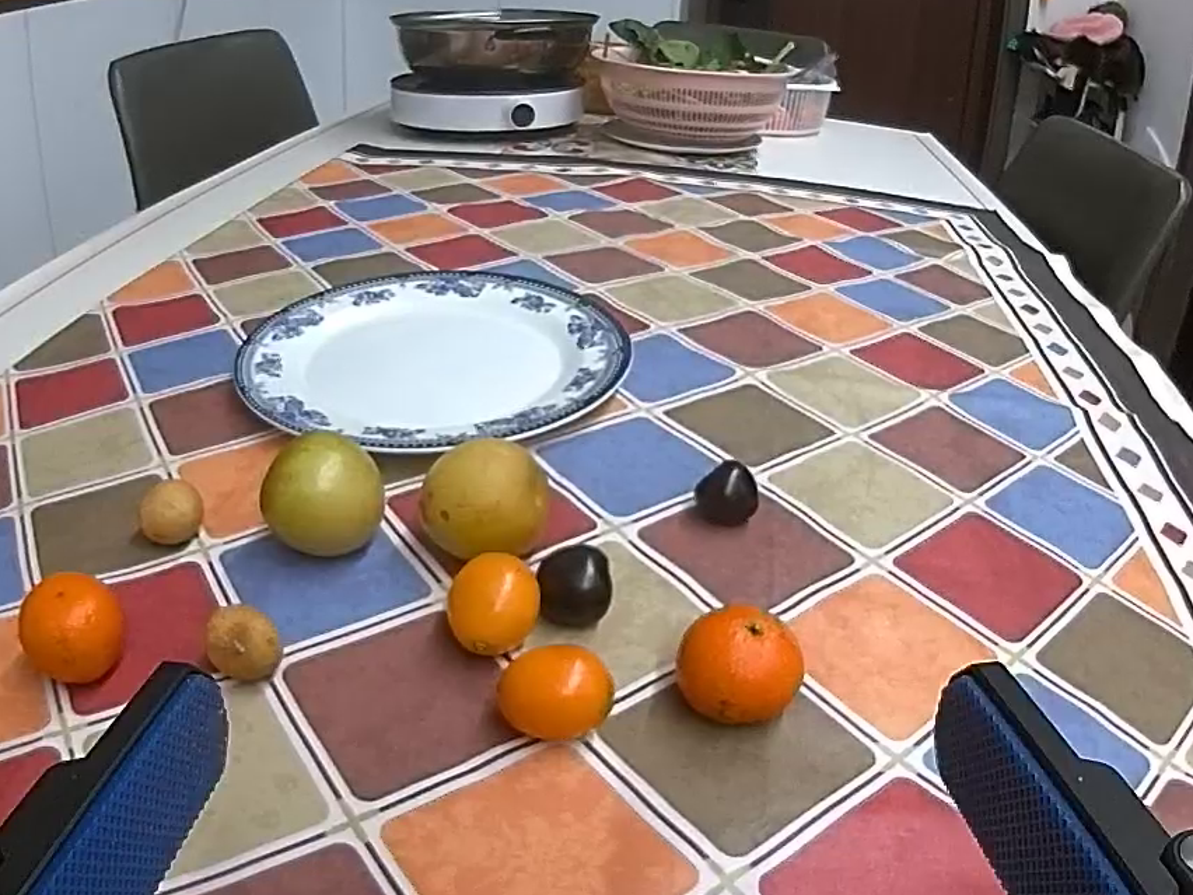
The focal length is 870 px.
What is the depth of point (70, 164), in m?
1.184
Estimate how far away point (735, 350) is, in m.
0.509
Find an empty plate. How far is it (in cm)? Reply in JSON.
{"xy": [433, 359], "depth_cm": 47.8}
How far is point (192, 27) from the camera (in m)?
1.426
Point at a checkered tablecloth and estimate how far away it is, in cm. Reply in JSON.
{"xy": [542, 849], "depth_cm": 22.2}
